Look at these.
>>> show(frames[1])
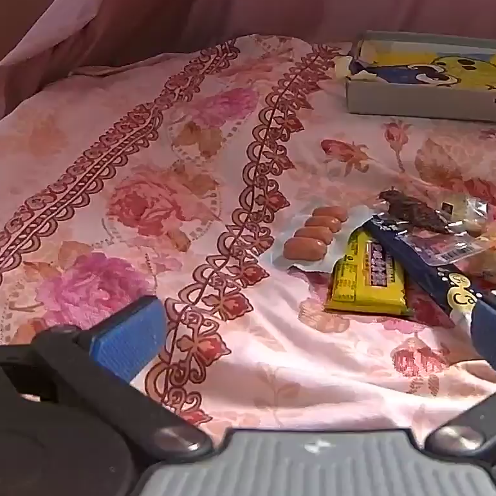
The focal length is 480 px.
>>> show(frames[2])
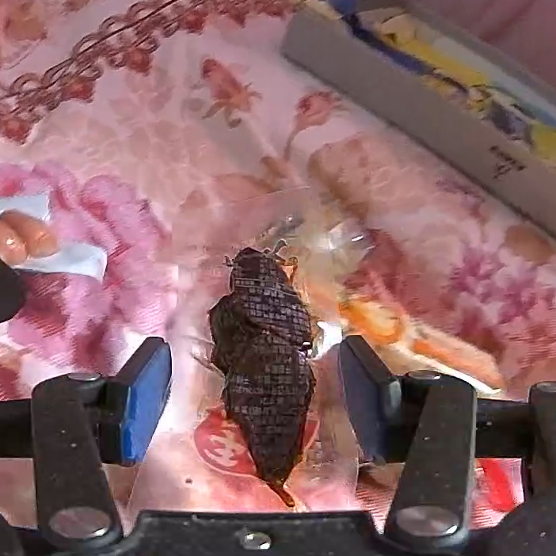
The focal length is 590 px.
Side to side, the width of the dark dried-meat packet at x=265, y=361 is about 2.2 cm.
